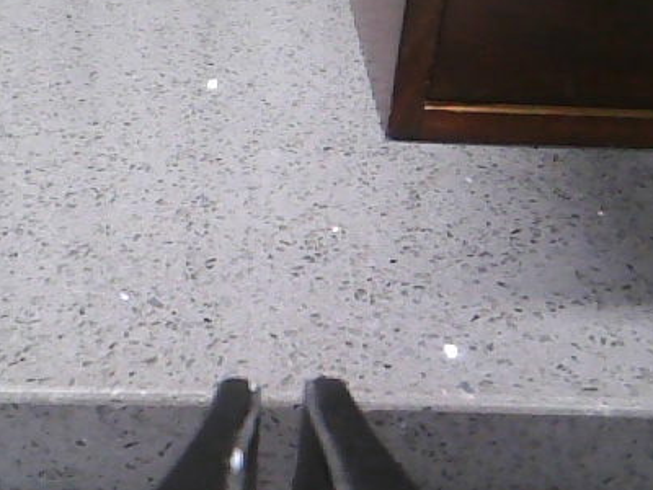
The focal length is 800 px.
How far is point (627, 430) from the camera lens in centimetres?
19.0

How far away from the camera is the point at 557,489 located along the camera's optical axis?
19.9 centimetres

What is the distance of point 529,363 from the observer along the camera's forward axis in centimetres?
20.0

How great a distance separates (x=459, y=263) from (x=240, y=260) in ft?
0.20

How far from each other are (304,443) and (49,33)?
0.922 ft

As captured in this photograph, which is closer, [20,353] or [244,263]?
[20,353]

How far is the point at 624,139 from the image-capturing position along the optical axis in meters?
0.28

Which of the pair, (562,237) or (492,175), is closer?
(562,237)

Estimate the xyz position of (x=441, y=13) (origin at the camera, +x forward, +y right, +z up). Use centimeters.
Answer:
(25.1, 3.6, 7.2)

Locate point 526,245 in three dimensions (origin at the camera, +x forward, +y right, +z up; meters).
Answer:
(0.238, 0.058, 0.000)

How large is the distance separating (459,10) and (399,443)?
0.14 metres

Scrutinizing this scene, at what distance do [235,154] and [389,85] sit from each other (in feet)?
0.19

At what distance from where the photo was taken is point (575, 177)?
10.63 inches

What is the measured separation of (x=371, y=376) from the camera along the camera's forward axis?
192 millimetres

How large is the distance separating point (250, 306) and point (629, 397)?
0.09 metres

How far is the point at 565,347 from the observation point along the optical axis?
8.09 inches

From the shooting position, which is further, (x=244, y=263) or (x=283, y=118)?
(x=283, y=118)

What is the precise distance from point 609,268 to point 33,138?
18.6cm

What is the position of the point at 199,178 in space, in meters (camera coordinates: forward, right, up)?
(0.253, -0.040, 0.021)

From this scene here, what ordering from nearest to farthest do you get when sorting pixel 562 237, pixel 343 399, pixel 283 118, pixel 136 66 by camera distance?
pixel 343 399 → pixel 562 237 → pixel 283 118 → pixel 136 66

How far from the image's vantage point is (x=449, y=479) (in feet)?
0.64

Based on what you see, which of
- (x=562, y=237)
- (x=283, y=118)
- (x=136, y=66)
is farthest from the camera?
(x=136, y=66)

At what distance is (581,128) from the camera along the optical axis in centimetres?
27.8
